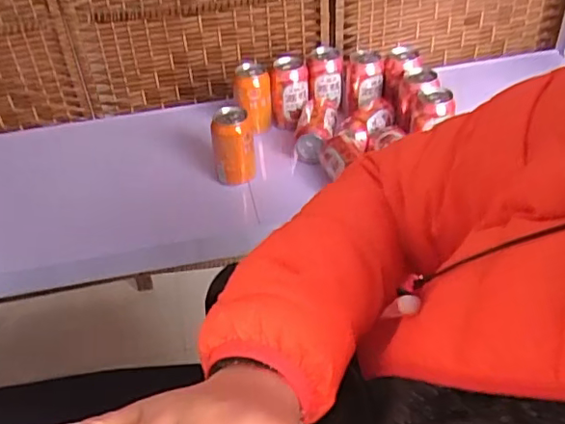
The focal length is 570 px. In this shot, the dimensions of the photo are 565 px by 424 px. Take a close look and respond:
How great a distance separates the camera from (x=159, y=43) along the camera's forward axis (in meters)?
1.170

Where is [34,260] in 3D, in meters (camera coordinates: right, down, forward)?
(-0.521, 0.103, 1.177)

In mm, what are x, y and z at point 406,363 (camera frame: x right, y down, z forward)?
(63, 78, 291)

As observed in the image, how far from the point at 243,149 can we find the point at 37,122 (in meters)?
0.560

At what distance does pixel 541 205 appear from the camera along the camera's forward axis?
0.851 feet

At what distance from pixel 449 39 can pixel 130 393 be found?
1.042 meters

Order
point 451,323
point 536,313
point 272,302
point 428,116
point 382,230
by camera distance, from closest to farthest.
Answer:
point 536,313 < point 451,323 < point 272,302 < point 382,230 < point 428,116

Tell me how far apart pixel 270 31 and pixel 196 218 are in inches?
16.01

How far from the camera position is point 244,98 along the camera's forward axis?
1028 millimetres

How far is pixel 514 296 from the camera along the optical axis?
0.251 m

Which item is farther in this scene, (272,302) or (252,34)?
(252,34)

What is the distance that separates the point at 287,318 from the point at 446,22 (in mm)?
1122

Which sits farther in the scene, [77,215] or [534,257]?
[77,215]

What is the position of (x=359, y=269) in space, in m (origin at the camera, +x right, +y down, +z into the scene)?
(0.048, 0.037, 0.363)

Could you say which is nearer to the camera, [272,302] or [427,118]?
[272,302]

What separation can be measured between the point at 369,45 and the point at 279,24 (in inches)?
8.03

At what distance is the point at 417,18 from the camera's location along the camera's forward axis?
49.26 inches

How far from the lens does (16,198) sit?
45.26 inches

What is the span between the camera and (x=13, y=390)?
55.5 cm

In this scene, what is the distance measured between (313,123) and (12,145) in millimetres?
606

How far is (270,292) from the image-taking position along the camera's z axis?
1.062ft

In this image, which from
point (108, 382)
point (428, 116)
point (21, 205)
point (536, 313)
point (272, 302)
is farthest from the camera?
point (21, 205)

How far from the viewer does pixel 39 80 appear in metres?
1.165
